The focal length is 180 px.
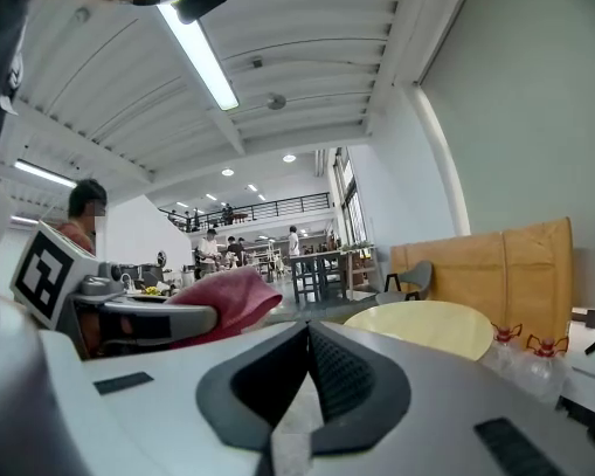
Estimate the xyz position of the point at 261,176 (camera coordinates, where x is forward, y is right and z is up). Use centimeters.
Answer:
(437.7, -95.0, 160.2)

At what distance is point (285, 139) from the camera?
2.41 meters

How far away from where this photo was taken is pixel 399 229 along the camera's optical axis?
2.07 m

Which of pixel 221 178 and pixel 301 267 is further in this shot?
pixel 221 178

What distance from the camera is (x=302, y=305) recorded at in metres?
2.73

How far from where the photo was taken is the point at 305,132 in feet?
7.82

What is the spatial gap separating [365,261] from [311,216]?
2.08 meters

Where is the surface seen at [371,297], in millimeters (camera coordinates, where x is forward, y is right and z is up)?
(2435, 1094, -901)

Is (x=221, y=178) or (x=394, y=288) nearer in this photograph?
(x=394, y=288)

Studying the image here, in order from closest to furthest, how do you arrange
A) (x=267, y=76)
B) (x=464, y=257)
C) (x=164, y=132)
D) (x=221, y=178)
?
1. (x=464, y=257)
2. (x=267, y=76)
3. (x=164, y=132)
4. (x=221, y=178)

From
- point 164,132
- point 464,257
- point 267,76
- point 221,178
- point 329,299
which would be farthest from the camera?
point 221,178

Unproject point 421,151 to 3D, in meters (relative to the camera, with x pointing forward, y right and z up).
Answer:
(1.312, 1.147, 0.805)

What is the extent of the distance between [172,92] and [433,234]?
9.967 ft

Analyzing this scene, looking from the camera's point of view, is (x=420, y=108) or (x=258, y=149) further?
(x=258, y=149)

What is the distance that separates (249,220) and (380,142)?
3.97 meters

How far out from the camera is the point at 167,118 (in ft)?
5.44

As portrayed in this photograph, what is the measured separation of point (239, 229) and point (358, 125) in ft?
12.93

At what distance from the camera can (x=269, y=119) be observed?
207.9 centimetres

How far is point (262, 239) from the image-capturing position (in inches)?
198.46

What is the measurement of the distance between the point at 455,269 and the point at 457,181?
2.392 feet

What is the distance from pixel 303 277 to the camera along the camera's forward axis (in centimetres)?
302.6

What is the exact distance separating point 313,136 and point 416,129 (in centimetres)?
148.4

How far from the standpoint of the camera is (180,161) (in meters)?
2.59
